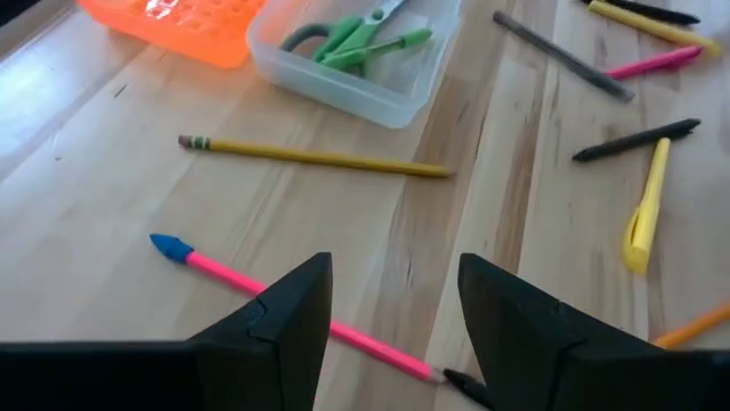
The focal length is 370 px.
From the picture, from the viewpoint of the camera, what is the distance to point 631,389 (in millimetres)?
46

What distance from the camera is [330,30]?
0.992 ft

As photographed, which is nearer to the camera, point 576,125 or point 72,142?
point 72,142

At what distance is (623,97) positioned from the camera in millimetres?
334

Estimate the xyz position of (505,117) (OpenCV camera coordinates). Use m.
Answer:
(0.113, -0.075, 0.301)

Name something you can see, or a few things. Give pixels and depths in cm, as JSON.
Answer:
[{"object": "blue cap", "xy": [172, 248], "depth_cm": 20.3}]

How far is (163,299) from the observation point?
0.647ft

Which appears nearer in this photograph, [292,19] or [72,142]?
[72,142]

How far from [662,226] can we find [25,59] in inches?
18.67

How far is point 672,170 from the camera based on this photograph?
299 millimetres

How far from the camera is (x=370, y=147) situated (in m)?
0.27

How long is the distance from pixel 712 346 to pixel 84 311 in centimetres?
36.5

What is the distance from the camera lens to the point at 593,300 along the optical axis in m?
0.23

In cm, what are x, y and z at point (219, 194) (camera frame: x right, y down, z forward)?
(-9.3, -0.9, 23.1)

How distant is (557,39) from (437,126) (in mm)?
188

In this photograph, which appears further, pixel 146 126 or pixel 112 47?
pixel 112 47

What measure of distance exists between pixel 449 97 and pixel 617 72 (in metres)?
0.17

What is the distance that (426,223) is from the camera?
0.24m
